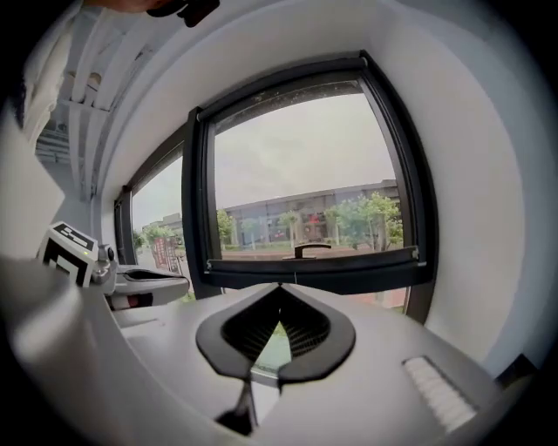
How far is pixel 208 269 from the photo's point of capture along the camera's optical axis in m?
0.50

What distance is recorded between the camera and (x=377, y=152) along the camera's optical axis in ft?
1.15

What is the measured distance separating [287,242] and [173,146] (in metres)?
0.92

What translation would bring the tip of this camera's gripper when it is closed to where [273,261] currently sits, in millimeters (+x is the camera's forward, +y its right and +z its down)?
(317, -13, 90)

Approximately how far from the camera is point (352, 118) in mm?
370

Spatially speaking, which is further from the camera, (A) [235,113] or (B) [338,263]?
(A) [235,113]

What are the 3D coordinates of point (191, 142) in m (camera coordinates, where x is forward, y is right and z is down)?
(0.510, -0.422, -0.366)

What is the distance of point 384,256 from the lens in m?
0.31

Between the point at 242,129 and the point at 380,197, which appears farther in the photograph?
the point at 242,129

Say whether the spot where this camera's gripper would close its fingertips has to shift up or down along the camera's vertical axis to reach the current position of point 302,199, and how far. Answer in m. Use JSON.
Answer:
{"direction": "up", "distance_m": 0.120}

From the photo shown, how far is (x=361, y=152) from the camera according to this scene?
371mm

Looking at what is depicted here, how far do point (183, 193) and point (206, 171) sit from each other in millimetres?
144

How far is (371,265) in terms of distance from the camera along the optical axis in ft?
1.05

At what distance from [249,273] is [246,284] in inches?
1.80

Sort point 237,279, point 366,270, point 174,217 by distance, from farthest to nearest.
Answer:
1. point 174,217
2. point 237,279
3. point 366,270

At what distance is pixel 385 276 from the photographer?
29.7 cm

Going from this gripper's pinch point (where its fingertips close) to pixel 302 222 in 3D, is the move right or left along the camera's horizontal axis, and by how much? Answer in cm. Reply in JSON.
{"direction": "right", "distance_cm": 8.3}

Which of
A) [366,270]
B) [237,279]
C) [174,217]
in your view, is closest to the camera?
[366,270]

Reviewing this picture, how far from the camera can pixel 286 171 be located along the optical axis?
0.46 metres

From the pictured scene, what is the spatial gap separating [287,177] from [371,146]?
313 mm

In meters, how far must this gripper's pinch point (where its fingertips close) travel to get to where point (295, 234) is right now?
0.35

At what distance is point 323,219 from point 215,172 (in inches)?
20.10

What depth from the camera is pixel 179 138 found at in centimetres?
62.6

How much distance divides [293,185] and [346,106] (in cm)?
37.4

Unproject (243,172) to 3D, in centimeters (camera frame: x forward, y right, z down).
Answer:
(51.1, -14.6, -19.2)

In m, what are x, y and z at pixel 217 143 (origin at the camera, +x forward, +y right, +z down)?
(0.557, -0.302, -0.369)
